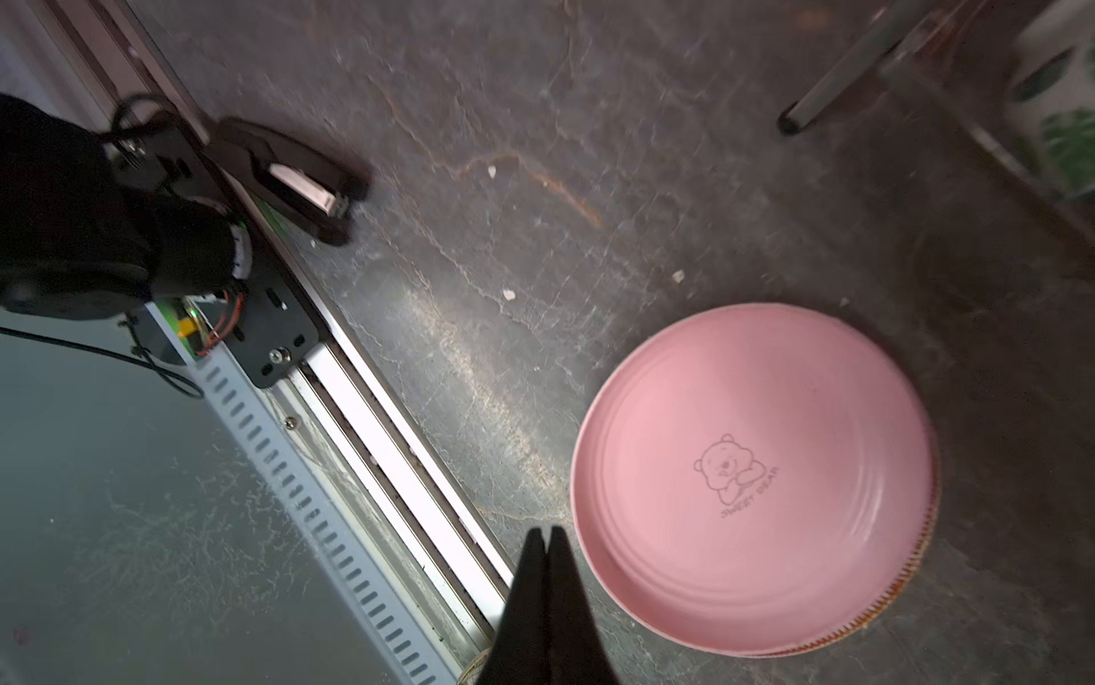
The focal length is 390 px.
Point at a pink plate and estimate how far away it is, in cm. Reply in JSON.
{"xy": [754, 491], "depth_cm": 23.2}
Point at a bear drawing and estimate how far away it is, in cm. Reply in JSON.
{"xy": [728, 464], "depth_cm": 23.3}
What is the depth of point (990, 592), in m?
0.252
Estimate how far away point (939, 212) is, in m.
0.236
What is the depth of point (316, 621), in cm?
31.4
